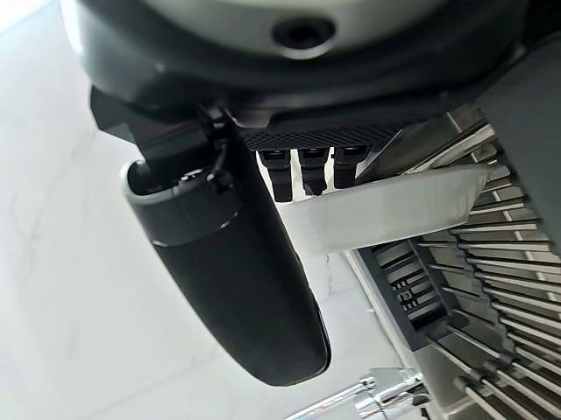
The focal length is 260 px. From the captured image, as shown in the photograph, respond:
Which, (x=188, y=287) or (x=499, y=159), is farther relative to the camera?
(x=499, y=159)

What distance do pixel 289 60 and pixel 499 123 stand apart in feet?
0.23

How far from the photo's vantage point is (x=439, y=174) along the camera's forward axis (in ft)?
0.48

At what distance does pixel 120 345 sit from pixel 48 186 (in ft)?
1.19

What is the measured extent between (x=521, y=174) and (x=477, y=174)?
0.283 feet

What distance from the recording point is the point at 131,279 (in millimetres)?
536

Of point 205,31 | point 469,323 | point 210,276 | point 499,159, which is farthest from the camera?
point 469,323

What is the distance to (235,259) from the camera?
2.60 inches

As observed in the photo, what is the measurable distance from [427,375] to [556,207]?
1.218ft

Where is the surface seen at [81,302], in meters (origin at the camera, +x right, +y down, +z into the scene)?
(-0.399, 0.167, 0.536)

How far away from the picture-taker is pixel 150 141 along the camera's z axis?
58mm

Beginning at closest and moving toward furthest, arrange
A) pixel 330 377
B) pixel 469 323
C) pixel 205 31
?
1. pixel 205 31
2. pixel 469 323
3. pixel 330 377

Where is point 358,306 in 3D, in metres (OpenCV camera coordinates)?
(0.153, 0.166, 0.504)

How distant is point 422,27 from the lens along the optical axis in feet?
0.14

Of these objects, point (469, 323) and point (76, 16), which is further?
point (469, 323)

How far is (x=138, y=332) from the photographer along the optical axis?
0.53m

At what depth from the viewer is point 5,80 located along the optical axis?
579mm

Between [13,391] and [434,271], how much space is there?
2.708 feet

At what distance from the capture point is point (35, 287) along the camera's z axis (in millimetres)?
546

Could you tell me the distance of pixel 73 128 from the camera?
563 millimetres

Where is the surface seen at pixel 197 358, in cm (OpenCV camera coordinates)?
(-16.0, 27.3, 52.2)

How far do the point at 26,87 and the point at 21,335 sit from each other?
1.741ft

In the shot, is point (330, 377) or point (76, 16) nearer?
point (76, 16)
